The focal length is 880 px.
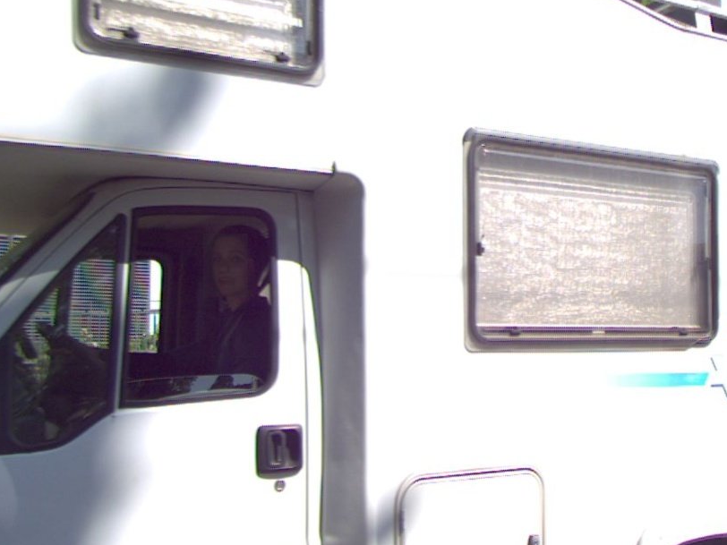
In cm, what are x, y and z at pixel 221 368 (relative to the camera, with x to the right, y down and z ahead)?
(-49, 33, 317)

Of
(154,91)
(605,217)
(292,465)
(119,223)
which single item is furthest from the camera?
(119,223)

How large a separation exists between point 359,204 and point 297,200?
9.2 inches

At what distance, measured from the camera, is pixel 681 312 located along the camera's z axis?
3658mm

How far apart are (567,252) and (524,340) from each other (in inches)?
14.9

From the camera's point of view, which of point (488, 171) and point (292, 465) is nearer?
point (292, 465)

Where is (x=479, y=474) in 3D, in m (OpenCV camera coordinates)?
(0.42, 0.71, 3.14)

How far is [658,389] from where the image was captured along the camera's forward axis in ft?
11.5

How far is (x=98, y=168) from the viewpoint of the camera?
9.22 feet

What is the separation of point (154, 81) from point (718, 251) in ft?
7.98

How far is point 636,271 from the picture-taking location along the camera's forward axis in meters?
3.58

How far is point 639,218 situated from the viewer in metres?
3.63

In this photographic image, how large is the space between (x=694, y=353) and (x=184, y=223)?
218 cm

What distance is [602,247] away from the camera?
11.5 feet

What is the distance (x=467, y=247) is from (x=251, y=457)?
1068 mm

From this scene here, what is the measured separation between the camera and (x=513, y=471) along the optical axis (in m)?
3.18

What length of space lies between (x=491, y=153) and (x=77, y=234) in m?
2.07

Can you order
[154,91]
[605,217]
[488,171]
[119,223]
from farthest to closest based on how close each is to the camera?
[119,223] → [605,217] → [488,171] → [154,91]

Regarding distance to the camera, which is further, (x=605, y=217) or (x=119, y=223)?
(x=119, y=223)

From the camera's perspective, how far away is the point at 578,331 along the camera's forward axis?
3355 millimetres

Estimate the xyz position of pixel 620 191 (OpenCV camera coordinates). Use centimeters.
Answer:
(106, -32, 357)

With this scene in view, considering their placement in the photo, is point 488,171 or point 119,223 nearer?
point 488,171

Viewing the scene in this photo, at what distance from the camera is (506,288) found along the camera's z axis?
3234 mm
